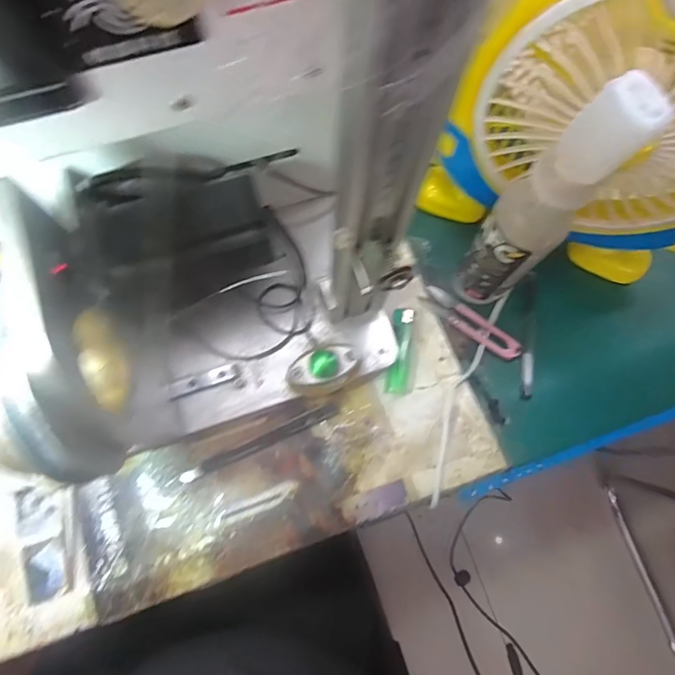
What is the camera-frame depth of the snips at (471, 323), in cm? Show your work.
Opposite edges: (424, 289), (520, 356)
Real span across the line of sight ~ 10.8 cm
Span in pixels = sqrt((520 - 424)**2 + (356 - 289)**2) = 117 px
Focal length ~ 450 px
Distance = focal length * real span / span in pixels = 450 * 10.8 / 117 = 41.5 cm
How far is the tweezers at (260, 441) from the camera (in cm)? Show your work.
Opposite edges: (180, 482), (336, 406)
Real span across the line of sight ~ 14.7 cm
Span in pixels = sqrt((336 - 180)**2 + (482 - 406)**2) = 174 px
Distance = focal length * real span / span in pixels = 450 * 14.7 / 174 = 38.0 cm
